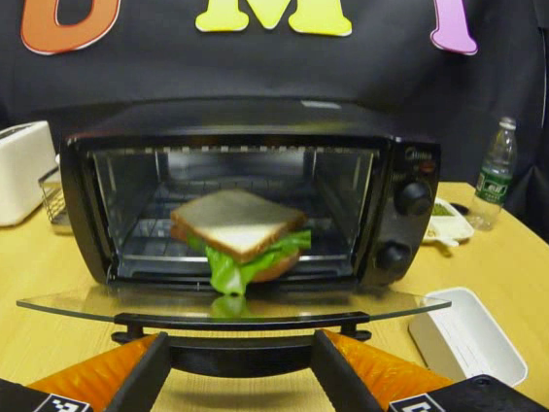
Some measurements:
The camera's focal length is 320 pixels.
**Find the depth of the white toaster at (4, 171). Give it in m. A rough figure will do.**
0.33 m

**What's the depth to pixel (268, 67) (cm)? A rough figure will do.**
56 cm

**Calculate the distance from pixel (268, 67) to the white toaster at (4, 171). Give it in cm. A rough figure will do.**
52 cm

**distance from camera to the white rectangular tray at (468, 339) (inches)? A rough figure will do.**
9 in

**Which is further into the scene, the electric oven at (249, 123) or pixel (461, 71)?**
pixel (461, 71)

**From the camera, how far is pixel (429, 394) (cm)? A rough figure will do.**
7 cm

